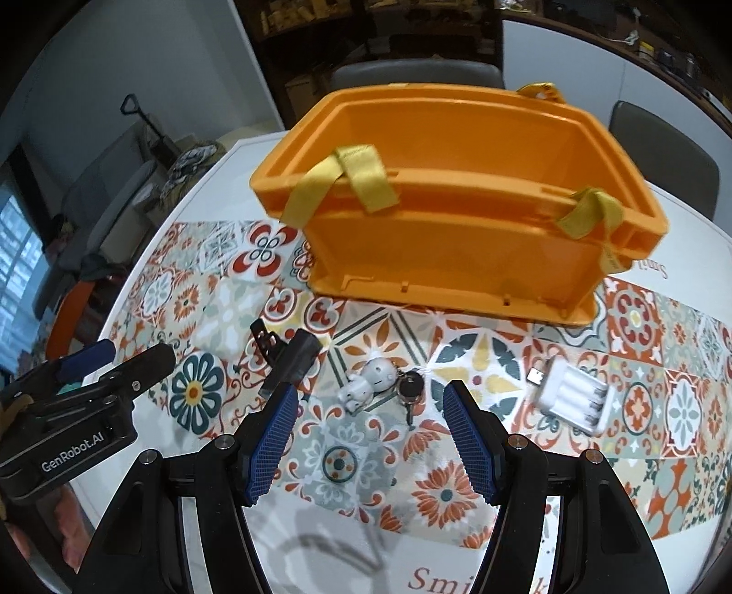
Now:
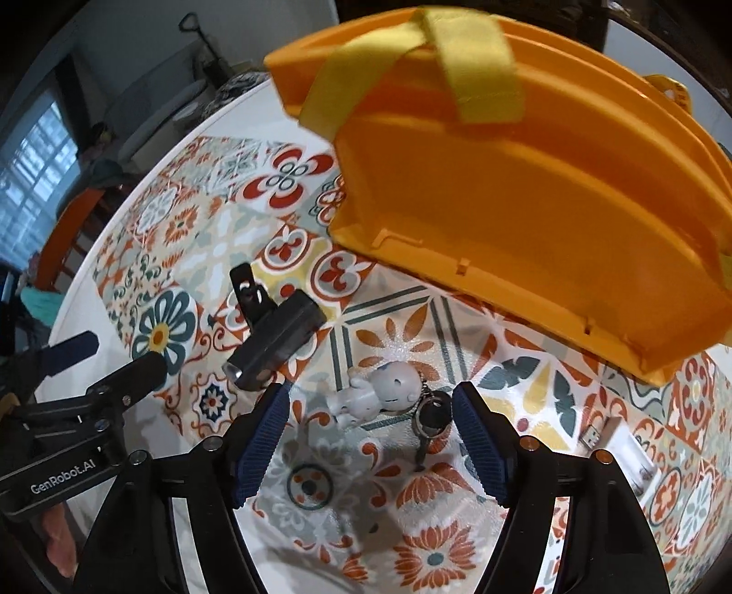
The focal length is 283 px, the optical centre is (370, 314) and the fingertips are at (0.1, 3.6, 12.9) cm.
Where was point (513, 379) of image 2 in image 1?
[460, 351]
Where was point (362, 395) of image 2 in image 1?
[358, 384]
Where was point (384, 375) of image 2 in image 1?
[368, 367]
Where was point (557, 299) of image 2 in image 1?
[477, 289]
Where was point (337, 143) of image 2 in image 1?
[305, 230]
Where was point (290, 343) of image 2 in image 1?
[302, 366]
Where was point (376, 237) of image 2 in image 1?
[343, 282]
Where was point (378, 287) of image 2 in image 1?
[352, 315]
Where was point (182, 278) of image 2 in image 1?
[202, 344]
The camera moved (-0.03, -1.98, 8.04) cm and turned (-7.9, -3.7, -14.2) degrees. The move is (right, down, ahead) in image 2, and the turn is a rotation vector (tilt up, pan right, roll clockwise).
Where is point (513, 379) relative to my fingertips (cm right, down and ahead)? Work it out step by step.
In image 1: (460, 351)
Lens distortion: too large to triangulate
Depth ≈ 15.6 cm
Right of the camera ≈ 8.8 cm
Down from the camera ≈ 4.0 cm
From the fingertips = (right, down, depth) − fingertips = (8.8, 4.0, 15.6) − (0.1, 3.6, 12.9) = (8.7, 0.4, 2.7) cm
Between the fingers? no
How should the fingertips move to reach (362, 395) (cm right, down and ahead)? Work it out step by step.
In image 1: (358, 384)
Lens distortion: small
Corrected for the turn = (358, 384) rotated by (7.9, 3.7, 14.2) degrees = (365, 341)
Disparity in y = 341 − 395 = -54 px
Pixels from centre = 341 − 314 = 27 px
Depth = (focal length × move down − pixels from centre × move ahead) ÷ disparity = (283 × (-1.98) − 27 × 8.04) ÷ (-54) = (-560.34 − 217.08) ÷ (-54) = -777.42 ÷ (-54) = 14.4 cm
Right of the camera = (x − centre x) × depth ÷ focal length = (362 − 370) × 14.4 ÷ 283 = -0.4 cm
Down from the camera = (y − centre y) × depth ÷ focal length = (395 − 314) × 14.4 ÷ 283 = 4.1 cm
From the fingertips = (right, down, depth) − fingertips = (-0.4, 4.1, 14.4) − (0.1, 3.6, 12.9) = (-0.5, 0.5, 1.5) cm
Between the fingers? maybe
